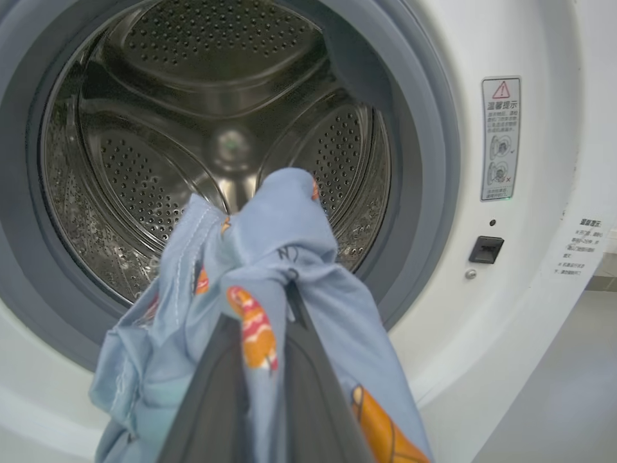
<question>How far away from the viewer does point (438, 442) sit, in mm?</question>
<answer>It's 339 millimeters away.</answer>
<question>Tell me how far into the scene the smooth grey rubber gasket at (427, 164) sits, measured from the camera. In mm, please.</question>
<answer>Roughly 217 millimeters.</answer>
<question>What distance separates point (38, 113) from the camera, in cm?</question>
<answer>Somewhere near 19.3 centimeters.</answer>
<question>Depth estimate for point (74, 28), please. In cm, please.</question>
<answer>It's 16.8 centimeters away.</answer>
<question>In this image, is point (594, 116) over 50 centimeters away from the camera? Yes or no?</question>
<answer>No</answer>
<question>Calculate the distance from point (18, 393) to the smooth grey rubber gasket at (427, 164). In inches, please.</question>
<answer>Close to 14.5 inches.</answer>
